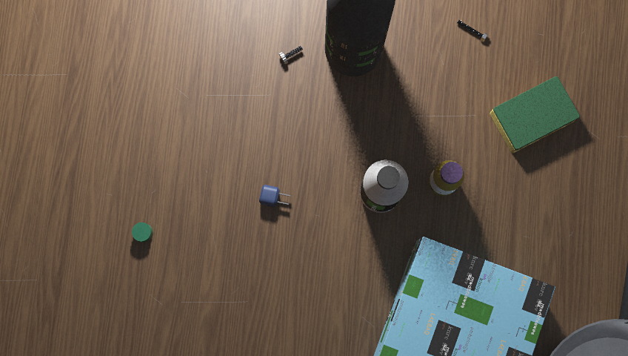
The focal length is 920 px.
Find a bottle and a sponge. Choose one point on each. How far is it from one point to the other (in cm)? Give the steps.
Bottle: at (446, 178), depth ≈ 128.1 cm
Sponge: at (534, 114), depth ≈ 135.6 cm
Difference across the image ≈ 17.0 cm
Depth difference = 135.6 − 128.1 = 7.5 cm
Total distance = √(difference across the image² + depth difference²) = √(17.0² + 7.5²) = 18.6 cm
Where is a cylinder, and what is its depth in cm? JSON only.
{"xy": [142, 232], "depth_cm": 134.1}
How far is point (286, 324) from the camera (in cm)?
134.3
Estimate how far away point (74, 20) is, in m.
1.41
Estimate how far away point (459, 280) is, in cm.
125.4
